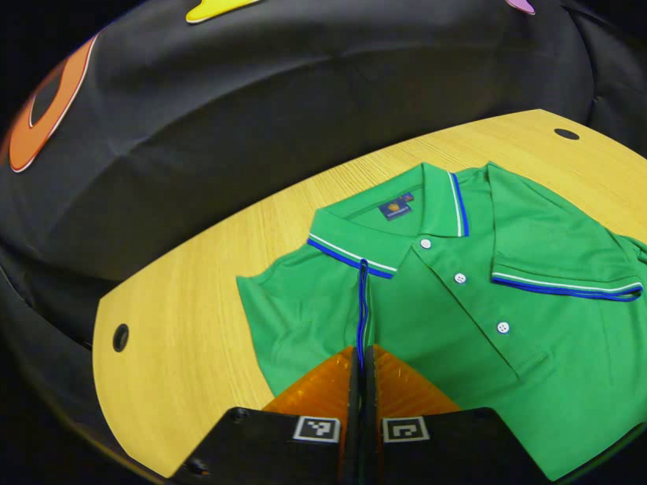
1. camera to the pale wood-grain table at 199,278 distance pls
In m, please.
0.282 m
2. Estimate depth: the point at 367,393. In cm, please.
8.6 cm
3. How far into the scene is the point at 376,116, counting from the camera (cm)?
31.5 cm
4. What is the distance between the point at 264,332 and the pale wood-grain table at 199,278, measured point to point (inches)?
5.6 in
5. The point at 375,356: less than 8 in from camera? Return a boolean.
true
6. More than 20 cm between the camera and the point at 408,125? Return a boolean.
true
